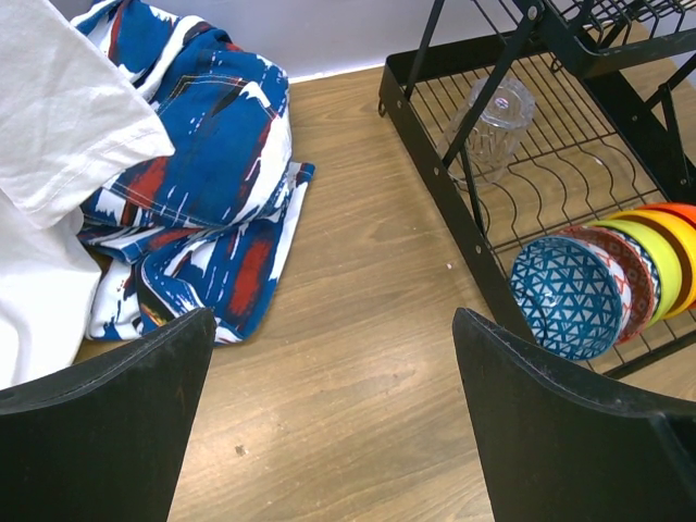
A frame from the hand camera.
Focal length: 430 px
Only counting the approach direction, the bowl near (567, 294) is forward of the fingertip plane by 15.7 cm.
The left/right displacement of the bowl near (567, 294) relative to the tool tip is 21.2 cm right.
